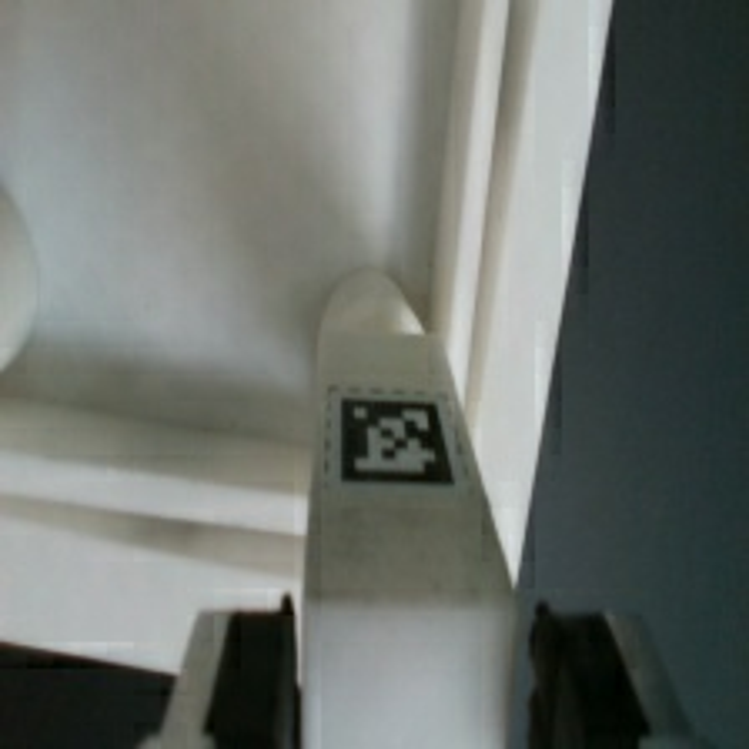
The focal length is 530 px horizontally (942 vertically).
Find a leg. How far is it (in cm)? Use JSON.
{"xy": [402, 469], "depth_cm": 9.5}
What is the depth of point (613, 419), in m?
0.195
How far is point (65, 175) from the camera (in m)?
0.153
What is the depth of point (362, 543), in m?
0.083
